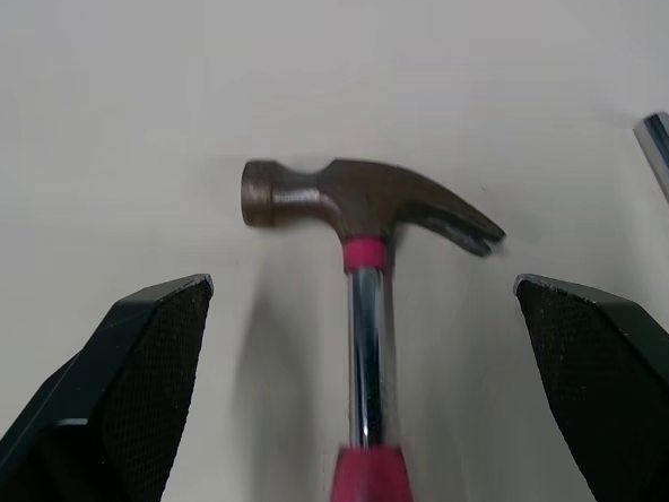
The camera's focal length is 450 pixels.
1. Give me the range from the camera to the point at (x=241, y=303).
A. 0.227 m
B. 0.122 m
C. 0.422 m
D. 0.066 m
B.
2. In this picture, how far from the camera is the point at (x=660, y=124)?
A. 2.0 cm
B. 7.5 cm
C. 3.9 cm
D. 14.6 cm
D.
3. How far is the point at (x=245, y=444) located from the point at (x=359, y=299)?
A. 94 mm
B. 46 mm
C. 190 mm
B.
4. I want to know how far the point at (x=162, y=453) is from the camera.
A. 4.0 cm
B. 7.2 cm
B.
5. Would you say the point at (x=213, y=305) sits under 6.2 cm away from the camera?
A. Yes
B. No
B.
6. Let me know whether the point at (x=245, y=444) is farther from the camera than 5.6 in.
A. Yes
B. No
B.
